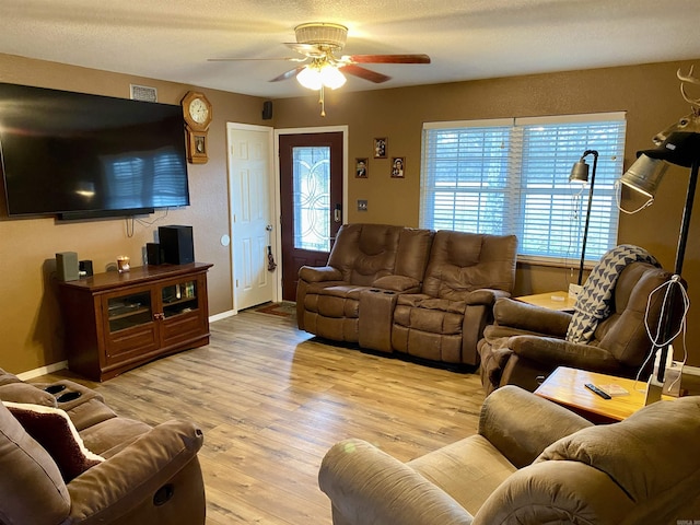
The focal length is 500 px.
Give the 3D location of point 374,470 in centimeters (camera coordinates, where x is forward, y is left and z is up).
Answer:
(154, -8, -64)

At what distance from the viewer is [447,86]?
4.71 metres

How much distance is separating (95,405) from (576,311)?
2.85 meters

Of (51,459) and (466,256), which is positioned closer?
(51,459)

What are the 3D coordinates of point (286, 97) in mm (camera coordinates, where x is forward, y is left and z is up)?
(5695, 729, 1876)

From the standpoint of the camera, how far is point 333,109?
541cm

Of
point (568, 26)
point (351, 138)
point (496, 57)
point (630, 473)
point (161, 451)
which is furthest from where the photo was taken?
point (351, 138)

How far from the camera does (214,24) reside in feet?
9.35

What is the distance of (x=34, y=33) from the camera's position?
10.0 ft

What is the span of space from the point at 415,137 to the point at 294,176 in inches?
62.3

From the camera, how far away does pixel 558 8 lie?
257 centimetres

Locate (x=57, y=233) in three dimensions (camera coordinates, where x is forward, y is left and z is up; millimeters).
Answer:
(3967, 2322, 230)

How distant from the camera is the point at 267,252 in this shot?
6.06m

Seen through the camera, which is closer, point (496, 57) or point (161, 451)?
point (161, 451)

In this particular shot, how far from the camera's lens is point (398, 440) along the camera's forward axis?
2.97 meters

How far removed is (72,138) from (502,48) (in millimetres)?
3247

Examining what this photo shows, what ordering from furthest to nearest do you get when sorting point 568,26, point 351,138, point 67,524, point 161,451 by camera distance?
point 351,138, point 568,26, point 161,451, point 67,524

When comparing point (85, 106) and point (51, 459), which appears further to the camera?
point (85, 106)

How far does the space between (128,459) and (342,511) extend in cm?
73

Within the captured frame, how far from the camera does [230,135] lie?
5.36 meters

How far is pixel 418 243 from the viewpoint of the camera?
4.75 metres

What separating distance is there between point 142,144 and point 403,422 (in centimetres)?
319

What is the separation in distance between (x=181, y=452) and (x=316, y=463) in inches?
45.7
